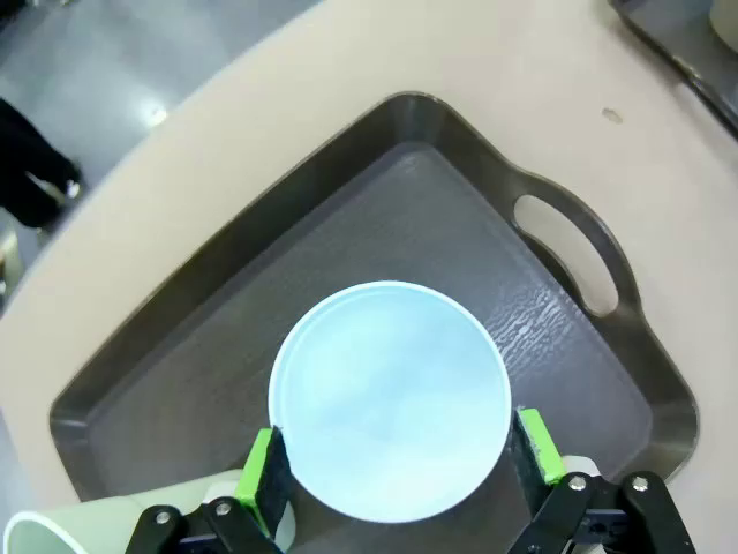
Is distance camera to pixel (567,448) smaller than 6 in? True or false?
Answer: False
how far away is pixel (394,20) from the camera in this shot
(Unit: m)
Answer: 0.29 m
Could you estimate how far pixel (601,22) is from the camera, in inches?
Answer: 10 in
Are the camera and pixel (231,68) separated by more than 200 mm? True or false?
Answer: True
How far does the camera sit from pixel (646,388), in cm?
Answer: 20 cm
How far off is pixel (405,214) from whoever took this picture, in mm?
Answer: 254 mm
